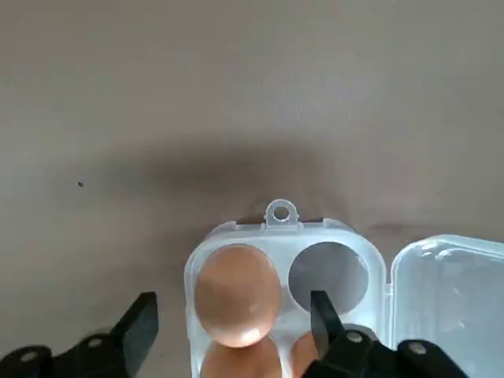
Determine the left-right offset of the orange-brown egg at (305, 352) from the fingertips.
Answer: right: 1.4 in
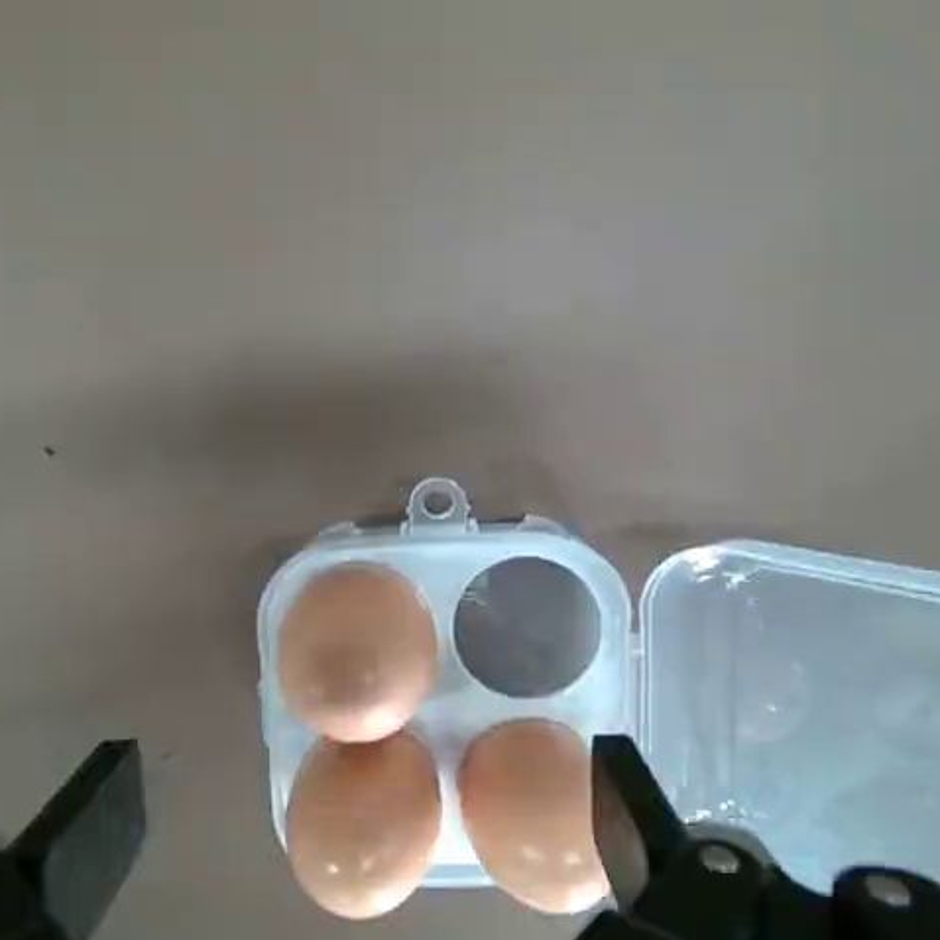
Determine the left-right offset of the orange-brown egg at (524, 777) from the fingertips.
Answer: right: 1.5 in
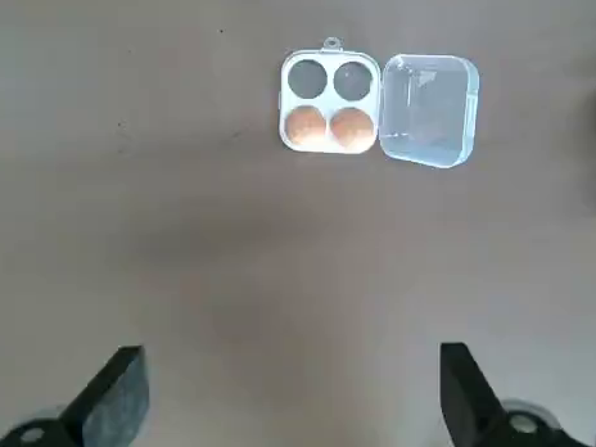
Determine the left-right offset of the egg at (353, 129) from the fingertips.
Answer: right: 1.4 in
